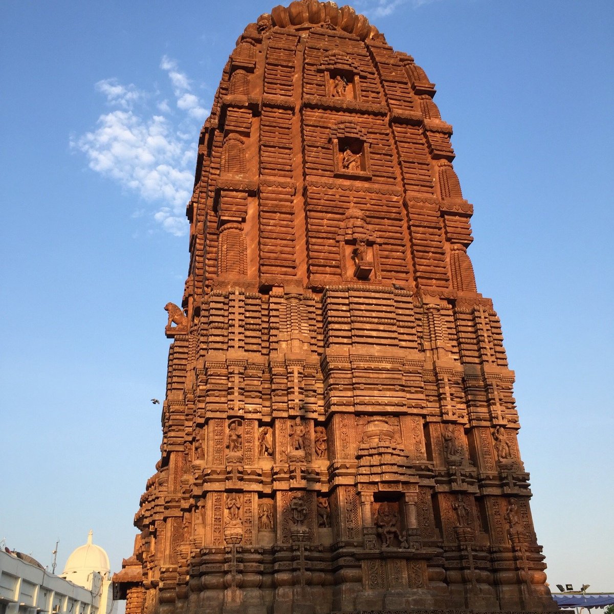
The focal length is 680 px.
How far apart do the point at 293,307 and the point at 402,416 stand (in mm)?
4140

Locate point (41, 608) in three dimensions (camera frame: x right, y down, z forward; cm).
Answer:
(-1652, 1875, 4225)

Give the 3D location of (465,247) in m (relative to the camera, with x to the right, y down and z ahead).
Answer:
(5.09, -1.89, 21.75)

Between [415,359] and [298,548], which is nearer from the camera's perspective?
[298,548]

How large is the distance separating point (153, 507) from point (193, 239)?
39.2 feet

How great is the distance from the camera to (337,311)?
722 inches

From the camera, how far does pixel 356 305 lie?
728 inches

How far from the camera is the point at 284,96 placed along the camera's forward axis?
23172 mm

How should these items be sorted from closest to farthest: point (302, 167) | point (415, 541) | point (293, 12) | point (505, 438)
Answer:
point (415, 541) → point (505, 438) → point (302, 167) → point (293, 12)

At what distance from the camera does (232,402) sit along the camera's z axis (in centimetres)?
1689

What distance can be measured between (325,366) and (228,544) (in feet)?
16.6

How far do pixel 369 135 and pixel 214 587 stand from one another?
15.0m

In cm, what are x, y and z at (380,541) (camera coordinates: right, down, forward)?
(169, 540, 1565)

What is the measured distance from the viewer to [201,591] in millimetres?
15109

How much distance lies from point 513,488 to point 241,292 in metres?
8.79

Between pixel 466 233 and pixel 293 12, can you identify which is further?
pixel 293 12

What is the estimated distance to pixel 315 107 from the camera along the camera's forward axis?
22.9m

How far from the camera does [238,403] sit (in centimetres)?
1691

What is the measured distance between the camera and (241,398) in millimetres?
17031

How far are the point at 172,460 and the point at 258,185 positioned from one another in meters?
8.83

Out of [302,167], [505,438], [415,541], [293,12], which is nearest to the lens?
[415,541]

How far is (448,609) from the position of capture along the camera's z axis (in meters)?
15.0

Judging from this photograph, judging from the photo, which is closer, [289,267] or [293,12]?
[289,267]
